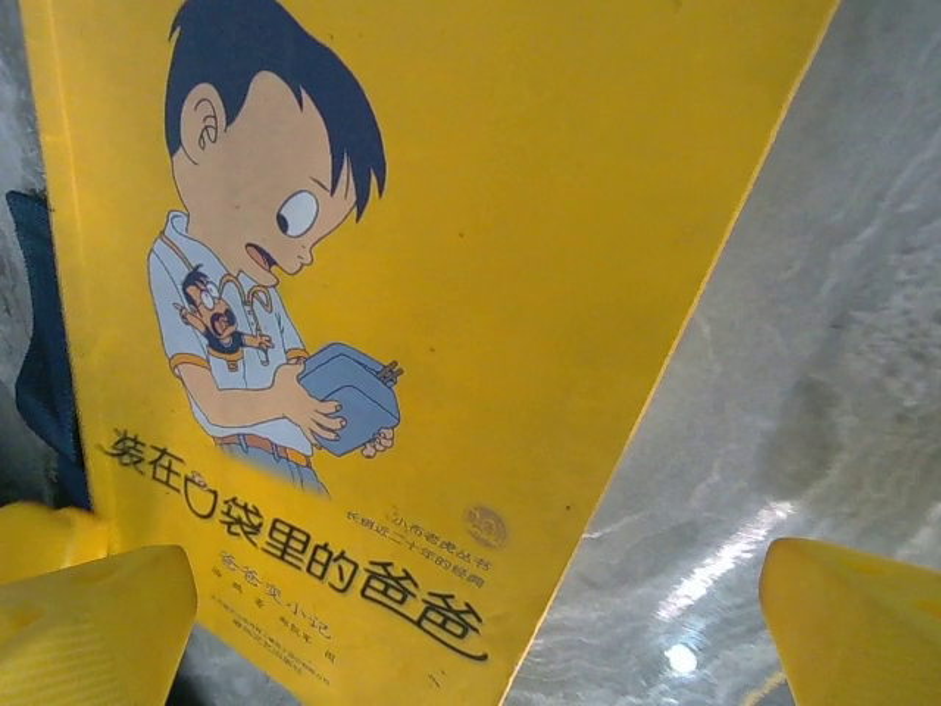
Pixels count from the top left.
Question: Is the yellow book at (588,221) on the gripper's right or left side?
(A) right
(B) left
Answer: A

Question: Would you say the end effector should go up or down, in its camera view, to point directly at the yellow book at (588,221)?
(A) down
(B) up
Answer: B

